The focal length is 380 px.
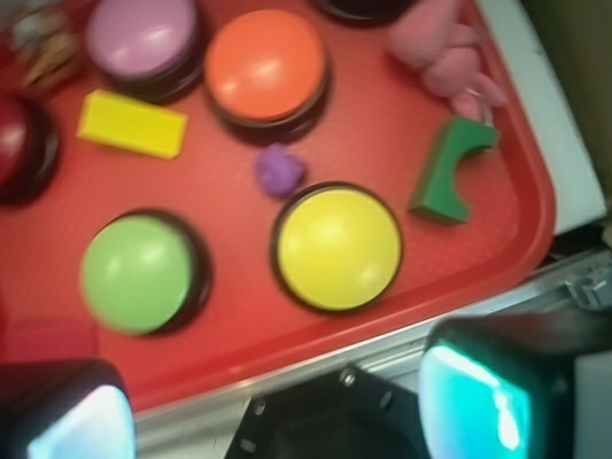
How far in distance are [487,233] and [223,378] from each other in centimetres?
20.5

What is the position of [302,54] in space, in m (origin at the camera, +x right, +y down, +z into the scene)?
(-0.002, -0.109, 0.238)

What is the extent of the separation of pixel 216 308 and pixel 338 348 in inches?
3.43

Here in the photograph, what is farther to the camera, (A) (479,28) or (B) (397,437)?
(A) (479,28)

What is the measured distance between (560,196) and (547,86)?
0.268ft

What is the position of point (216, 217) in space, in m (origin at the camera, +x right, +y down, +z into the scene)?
(-0.062, -0.009, 0.263)

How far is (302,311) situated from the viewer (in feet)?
0.847

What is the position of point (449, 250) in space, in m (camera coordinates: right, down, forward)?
(0.098, 0.014, 0.264)

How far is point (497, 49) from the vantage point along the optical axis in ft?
0.850

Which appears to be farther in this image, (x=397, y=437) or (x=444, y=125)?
(x=444, y=125)

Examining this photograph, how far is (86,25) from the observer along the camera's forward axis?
27.2 cm

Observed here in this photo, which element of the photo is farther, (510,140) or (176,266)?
(510,140)

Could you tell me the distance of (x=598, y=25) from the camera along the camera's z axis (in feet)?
0.795

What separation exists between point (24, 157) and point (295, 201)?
7.43 inches

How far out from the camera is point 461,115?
26.5 cm

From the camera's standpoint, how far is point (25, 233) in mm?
260

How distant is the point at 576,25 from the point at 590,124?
0.070 meters

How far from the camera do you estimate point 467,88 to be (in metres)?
0.257

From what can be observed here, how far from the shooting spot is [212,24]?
0.273 m

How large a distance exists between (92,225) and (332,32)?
22.3cm

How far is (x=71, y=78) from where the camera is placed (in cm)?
27.0
